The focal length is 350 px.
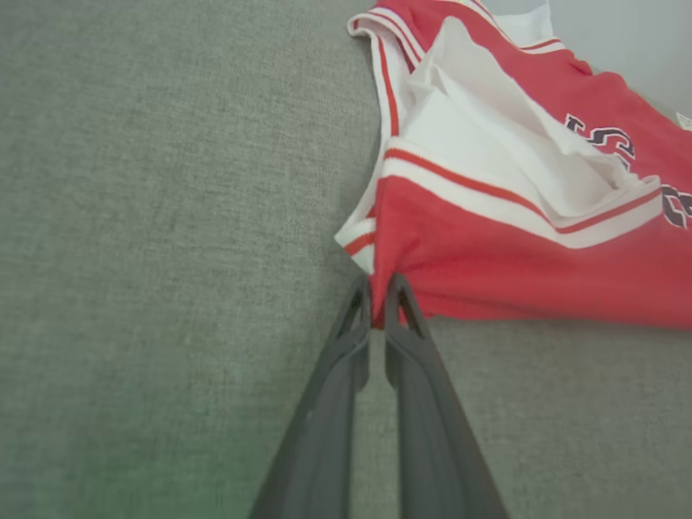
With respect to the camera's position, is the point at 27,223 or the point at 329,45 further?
the point at 329,45

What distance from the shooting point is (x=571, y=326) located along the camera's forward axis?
0.489ft

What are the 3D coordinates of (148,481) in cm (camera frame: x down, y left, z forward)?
(5.5, 4.9, 8.5)

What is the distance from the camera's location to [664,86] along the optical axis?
0.580m

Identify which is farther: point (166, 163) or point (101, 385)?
point (166, 163)

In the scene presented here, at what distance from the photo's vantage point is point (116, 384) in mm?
92

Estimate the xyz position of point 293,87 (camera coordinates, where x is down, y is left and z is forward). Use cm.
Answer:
(-7.6, 2.3, 15.9)

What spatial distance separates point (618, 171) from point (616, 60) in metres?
0.585

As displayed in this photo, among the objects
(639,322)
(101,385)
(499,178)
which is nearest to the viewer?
(101,385)

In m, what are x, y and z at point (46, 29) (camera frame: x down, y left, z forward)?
(-0.086, 0.112, 0.134)

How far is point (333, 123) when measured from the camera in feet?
0.511

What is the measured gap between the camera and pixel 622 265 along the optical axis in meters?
0.157

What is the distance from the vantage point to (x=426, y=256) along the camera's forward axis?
120 mm

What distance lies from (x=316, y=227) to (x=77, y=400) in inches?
3.31

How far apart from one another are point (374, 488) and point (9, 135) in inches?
6.09

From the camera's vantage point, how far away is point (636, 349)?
156 millimetres

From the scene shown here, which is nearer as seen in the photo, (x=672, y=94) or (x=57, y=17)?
(x=57, y=17)

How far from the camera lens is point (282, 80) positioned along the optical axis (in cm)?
15.9

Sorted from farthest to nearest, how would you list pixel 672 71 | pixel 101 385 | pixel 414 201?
1. pixel 672 71
2. pixel 414 201
3. pixel 101 385

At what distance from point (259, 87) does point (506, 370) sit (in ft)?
0.504

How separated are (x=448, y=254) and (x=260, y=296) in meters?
0.066

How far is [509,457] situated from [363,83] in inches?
6.92

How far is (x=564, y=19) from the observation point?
1.648ft
